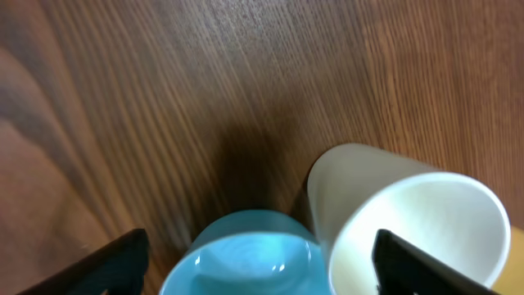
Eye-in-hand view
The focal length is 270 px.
When listing objects in order starting from the image's right edge, does the white cup at [375, 191] come before or after the gripper? Answer in JSON.

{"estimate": "before"}

Gripper's leading side when heading for the white cup at [375, 191], camera view: left or right? Answer in JSON.

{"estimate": "right"}

